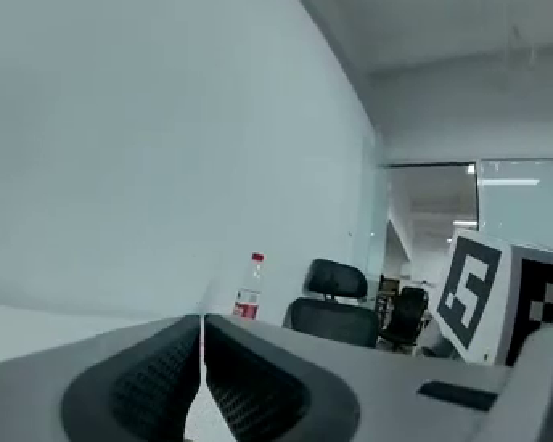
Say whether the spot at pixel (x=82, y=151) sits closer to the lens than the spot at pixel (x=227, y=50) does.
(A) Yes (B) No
(A) Yes
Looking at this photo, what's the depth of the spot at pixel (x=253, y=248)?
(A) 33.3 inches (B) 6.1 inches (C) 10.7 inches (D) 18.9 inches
(A) 33.3 inches
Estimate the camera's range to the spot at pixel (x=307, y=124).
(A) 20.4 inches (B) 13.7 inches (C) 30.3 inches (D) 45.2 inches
(D) 45.2 inches
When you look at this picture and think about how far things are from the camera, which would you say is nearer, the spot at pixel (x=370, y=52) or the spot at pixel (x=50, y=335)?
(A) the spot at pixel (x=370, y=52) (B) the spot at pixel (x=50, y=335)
(B) the spot at pixel (x=50, y=335)
